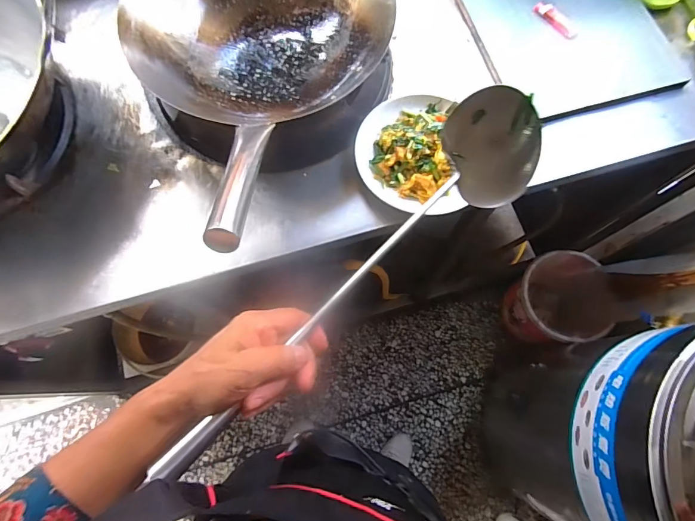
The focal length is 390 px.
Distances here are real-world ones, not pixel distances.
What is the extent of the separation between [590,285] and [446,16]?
0.73 meters

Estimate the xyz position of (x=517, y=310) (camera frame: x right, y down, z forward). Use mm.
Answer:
(463, 135, 1039)

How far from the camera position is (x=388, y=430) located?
1111 mm

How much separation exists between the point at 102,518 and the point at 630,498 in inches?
22.72

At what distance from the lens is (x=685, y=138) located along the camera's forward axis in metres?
0.55

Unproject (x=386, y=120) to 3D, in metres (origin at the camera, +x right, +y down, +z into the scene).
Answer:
(0.058, -0.204, 0.567)

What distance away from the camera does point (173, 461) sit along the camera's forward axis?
0.29 meters

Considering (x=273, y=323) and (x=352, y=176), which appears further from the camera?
(x=352, y=176)

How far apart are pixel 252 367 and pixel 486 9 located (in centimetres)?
64.7

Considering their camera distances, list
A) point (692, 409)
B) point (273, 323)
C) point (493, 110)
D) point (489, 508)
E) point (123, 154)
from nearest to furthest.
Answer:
point (273, 323)
point (493, 110)
point (692, 409)
point (123, 154)
point (489, 508)

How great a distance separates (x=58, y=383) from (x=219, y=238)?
855 millimetres

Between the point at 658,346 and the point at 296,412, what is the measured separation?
2.906ft

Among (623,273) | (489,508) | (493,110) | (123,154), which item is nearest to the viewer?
(493,110)

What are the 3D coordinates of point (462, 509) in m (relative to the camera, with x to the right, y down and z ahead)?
(0.307, 0.658, 1.022)

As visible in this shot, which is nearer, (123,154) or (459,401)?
(123,154)

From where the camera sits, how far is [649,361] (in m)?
0.53

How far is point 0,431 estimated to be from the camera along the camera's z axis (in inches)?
41.61

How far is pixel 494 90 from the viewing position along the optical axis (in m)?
0.39

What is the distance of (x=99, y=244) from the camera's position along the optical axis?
0.53 metres

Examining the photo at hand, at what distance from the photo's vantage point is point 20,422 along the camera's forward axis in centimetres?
107.8

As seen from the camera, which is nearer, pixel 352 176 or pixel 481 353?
pixel 352 176

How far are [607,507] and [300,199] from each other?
606 mm

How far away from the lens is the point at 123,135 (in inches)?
22.35
